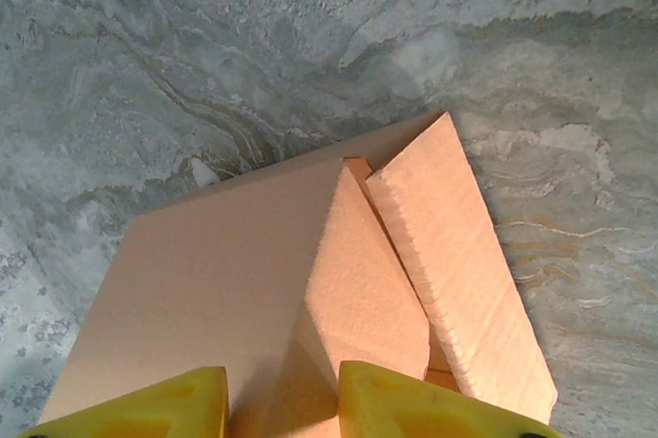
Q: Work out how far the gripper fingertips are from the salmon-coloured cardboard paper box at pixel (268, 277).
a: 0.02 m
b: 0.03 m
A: b
